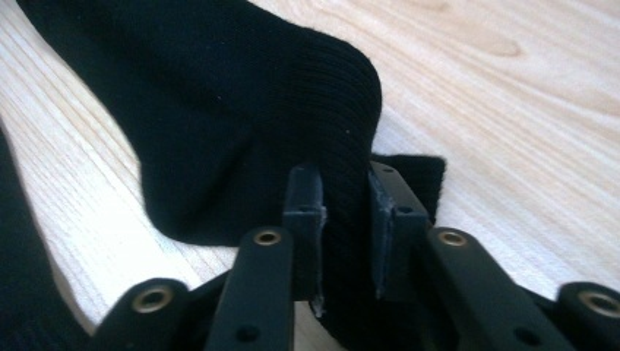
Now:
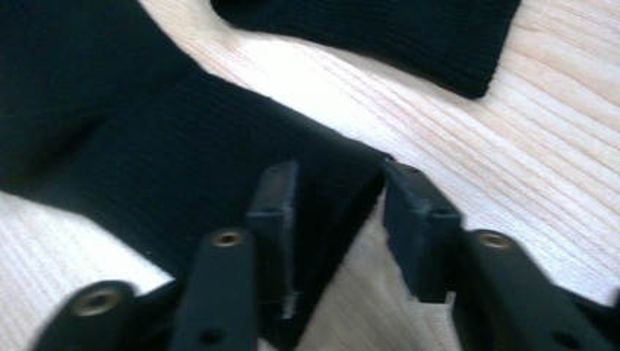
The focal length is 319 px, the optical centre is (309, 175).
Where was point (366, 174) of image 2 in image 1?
moved
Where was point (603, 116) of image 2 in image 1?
out of view
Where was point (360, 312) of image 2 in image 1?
out of view
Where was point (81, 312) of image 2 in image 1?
on the gripper
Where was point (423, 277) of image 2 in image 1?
on the gripper
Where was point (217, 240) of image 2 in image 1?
on the gripper
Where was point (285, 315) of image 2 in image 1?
on the gripper
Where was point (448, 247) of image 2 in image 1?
on the gripper
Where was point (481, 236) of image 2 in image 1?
on the gripper
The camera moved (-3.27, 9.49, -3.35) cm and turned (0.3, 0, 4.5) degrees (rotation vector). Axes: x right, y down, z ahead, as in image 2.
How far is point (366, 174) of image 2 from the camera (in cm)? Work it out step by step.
Match in image 1: it moved, so can't triangulate
Estimated depth ≈ 9.5 cm
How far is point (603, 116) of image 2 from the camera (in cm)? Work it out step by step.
Match in image 1: out of view, so can't triangulate
Estimated depth ≈ 12.4 cm
